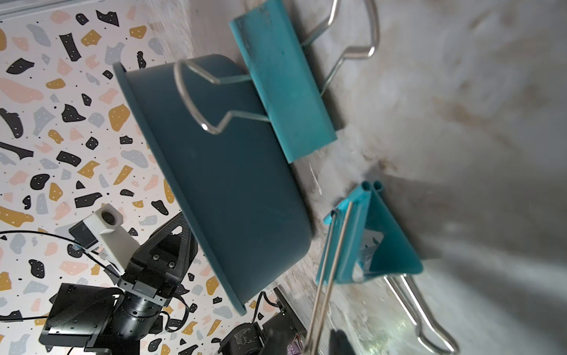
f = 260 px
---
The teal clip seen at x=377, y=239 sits 88mm from the camera.
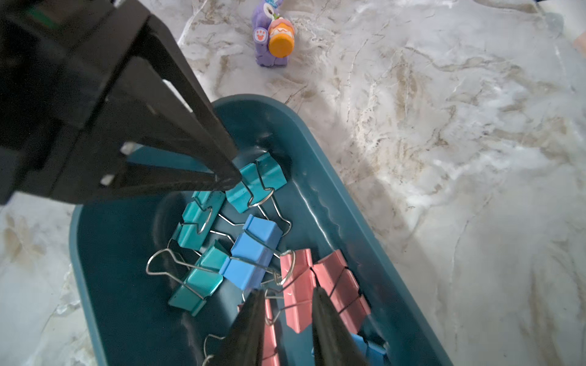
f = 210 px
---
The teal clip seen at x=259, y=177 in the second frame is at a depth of 175mm.
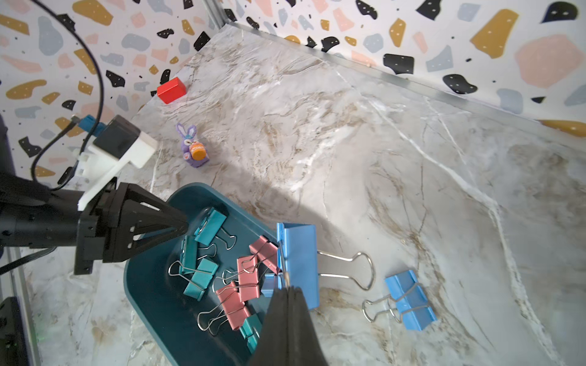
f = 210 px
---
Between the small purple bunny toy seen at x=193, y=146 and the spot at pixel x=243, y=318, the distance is 275mm.
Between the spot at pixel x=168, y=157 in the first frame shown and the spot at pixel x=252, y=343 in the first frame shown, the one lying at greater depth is the spot at pixel x=252, y=343 in the first frame shown.
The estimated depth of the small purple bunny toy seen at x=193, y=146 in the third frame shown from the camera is 373mm.
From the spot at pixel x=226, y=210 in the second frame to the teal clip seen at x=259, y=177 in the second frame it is 47mm.
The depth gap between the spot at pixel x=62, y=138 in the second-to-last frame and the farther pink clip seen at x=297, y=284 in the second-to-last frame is 89mm.
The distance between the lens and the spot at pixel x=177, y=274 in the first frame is 349mm.
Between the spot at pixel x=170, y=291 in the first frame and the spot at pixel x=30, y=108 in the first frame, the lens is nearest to the spot at pixel x=170, y=291 in the first frame.
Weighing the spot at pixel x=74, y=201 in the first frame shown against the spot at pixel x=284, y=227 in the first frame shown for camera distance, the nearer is the spot at pixel x=284, y=227 in the first frame shown.
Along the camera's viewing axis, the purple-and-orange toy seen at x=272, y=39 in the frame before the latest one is 194mm out.
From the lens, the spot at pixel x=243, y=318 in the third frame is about 261mm away.
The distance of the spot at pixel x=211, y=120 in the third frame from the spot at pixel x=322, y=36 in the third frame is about 291mm.
